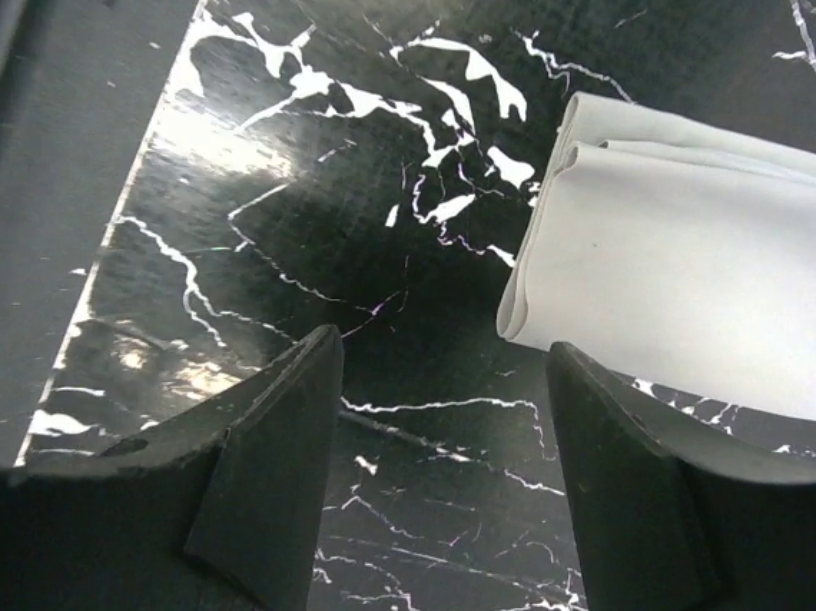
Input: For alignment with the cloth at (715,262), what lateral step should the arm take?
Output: right 8.7cm
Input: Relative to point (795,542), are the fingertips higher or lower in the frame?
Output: higher
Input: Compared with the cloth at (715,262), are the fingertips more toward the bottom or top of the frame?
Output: bottom
